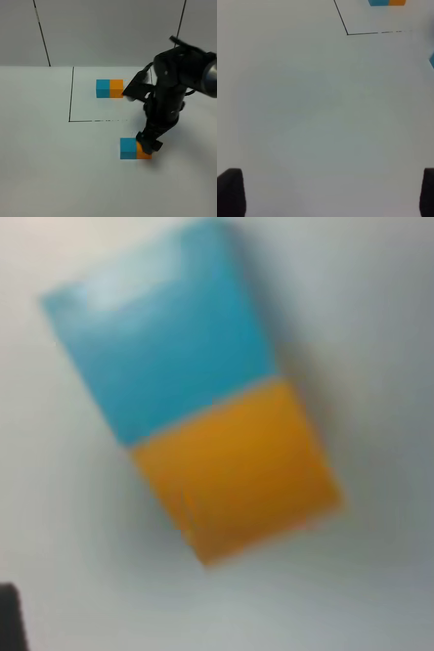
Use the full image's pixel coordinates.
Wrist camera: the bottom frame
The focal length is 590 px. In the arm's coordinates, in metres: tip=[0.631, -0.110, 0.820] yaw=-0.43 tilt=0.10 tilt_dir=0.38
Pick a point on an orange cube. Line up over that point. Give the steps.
Orange cube: at (234, 472)
Going straight down, the gripper lands at: (251, 541)
Error right in the picture ~ -0.004 m
Error up in the picture ~ 0.019 m
Picture right, in the arm's axes = (cos(yaw), sin(yaw)) = (cos(-0.43), sin(-0.43)) = (0.909, -0.417)
Picture up, in the arm's axes = (-sin(yaw), cos(yaw)) = (0.417, 0.909)
Move = error right * picture right + error up * picture up = -0.004 * (0.909, -0.417) + 0.019 * (0.417, 0.909) = (0.004, 0.019) m
Target = tip + move = (0.631, -0.110) + (0.004, 0.019) = (0.635, -0.091) m
Length of the move = sqrt(0.004**2 + 0.019**2) = 0.019 m
Lined up to begin with (within 0.02 m)? 0.019 < 0.02, so yes
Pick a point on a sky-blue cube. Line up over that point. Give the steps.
Sky-blue cube: at (165, 344)
Going straight down, the gripper lands at: (251, 541)
Error right in the picture ~ -0.018 m
Error up in the picture ~ 0.050 m
Picture right, in the arm's axes = (cos(yaw), sin(yaw)) = (cos(-0.43), sin(-0.43)) = (0.909, -0.417)
Picture up, in the arm's axes = (-sin(yaw), cos(yaw)) = (0.417, 0.909)
Move = error right * picture right + error up * picture up = -0.018 * (0.909, -0.417) + 0.050 * (0.417, 0.909) = (0.004, 0.053) m
Target = tip + move = (0.631, -0.110) + (0.004, 0.053) = (0.635, -0.057) m
Length of the move = sqrt(0.004**2 + 0.053**2) = 0.053 m
Lined up to begin with (within 0.02 m)? 0.053 >= 0.02, so no
